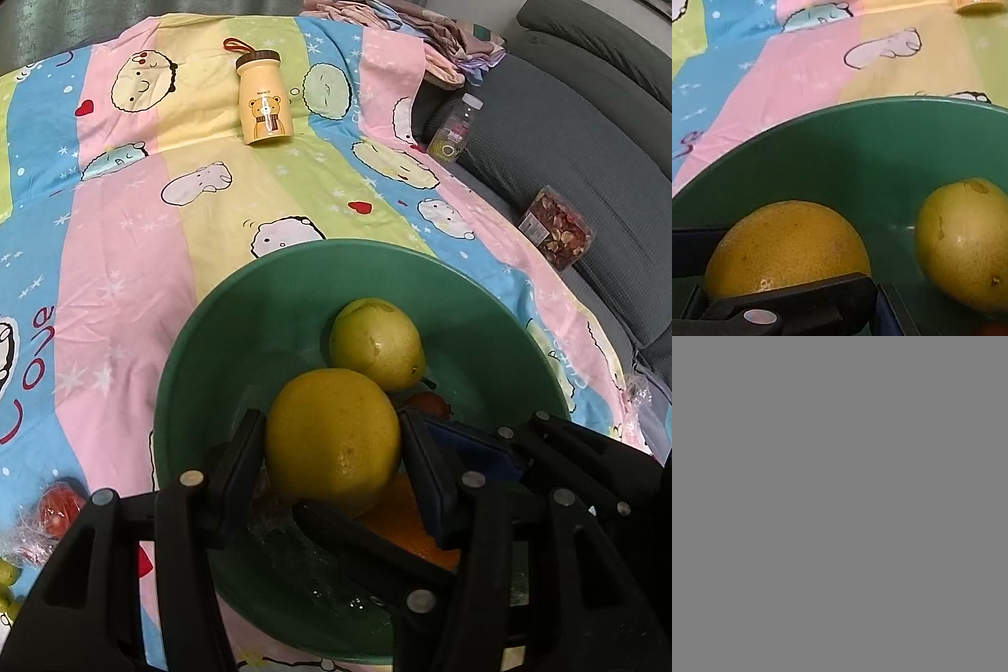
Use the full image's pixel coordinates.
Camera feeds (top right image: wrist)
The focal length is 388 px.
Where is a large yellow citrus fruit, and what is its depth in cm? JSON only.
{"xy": [785, 249], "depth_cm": 11.2}
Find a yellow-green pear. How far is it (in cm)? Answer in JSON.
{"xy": [976, 243], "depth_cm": 14.3}
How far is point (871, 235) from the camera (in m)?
0.204
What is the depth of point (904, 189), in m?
0.193
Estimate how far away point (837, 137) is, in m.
0.186
